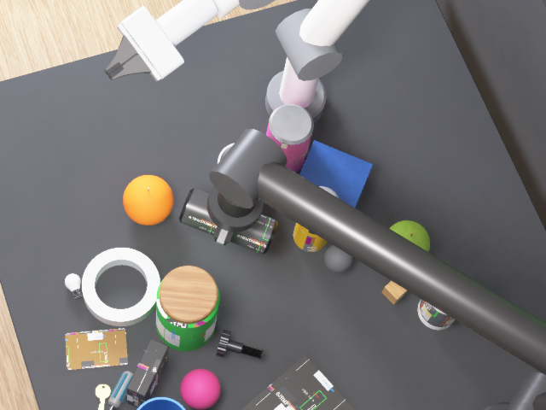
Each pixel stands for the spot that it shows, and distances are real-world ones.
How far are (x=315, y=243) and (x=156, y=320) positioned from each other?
0.260 metres

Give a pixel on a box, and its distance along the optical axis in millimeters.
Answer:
(148,373), 1640 millimeters

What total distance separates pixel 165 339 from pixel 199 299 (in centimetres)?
12.6

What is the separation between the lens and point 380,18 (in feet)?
6.541

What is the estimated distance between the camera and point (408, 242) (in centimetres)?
146.2

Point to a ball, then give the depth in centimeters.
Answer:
(337, 260), 178.1 centimeters

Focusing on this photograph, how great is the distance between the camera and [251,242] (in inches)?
67.42

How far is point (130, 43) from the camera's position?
1560 mm

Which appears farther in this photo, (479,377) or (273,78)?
(273,78)

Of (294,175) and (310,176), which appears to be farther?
(310,176)

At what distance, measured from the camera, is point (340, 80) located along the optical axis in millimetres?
1942

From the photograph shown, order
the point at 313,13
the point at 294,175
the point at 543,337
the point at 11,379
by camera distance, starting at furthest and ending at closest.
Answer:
the point at 11,379 > the point at 313,13 > the point at 294,175 > the point at 543,337

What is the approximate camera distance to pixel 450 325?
1.790m

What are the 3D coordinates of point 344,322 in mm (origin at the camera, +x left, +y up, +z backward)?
(-105, -173, -1787)

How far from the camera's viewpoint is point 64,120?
1.869 metres

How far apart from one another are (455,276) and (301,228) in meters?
0.374

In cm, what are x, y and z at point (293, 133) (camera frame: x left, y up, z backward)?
(-2.9, 10.3, -176.1)

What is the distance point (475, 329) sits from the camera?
1428mm

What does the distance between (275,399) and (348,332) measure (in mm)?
151
